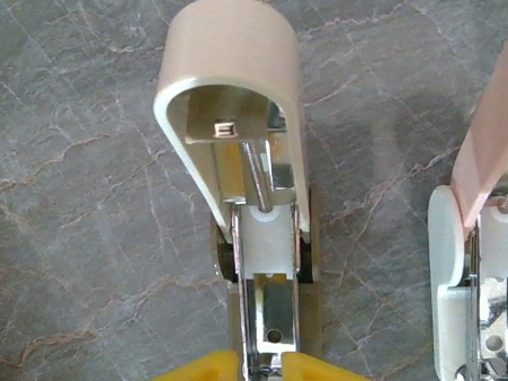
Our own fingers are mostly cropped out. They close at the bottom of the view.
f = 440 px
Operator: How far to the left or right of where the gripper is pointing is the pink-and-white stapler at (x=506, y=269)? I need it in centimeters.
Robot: Just about 5.9 centimeters right.
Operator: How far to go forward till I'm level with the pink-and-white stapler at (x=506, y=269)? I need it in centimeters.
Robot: 2.1 centimeters or so.
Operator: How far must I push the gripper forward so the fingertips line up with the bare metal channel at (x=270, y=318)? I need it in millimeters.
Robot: Something like 25 millimeters.
